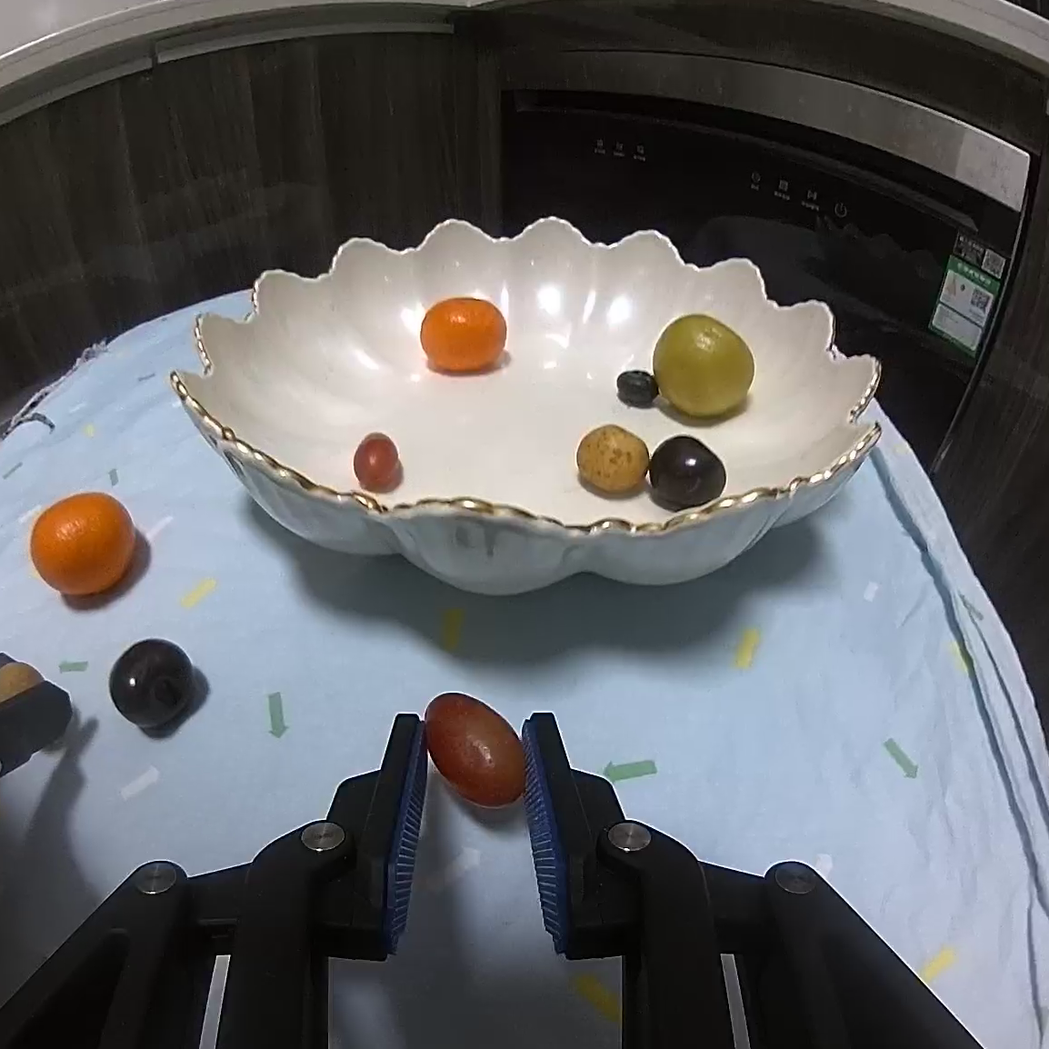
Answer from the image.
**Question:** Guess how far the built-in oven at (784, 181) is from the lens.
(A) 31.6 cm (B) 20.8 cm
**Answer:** (A) 31.6 cm

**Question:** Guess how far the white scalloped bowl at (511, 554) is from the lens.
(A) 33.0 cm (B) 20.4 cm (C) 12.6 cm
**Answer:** (C) 12.6 cm

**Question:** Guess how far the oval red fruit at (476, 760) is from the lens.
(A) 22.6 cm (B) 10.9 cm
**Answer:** (B) 10.9 cm

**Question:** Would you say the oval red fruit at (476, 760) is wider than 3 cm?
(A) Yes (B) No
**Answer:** (B) No

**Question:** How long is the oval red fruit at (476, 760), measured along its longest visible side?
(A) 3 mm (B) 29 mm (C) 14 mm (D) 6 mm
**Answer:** (B) 29 mm

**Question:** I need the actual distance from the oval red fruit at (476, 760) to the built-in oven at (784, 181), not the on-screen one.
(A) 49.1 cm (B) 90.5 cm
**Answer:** (A) 49.1 cm

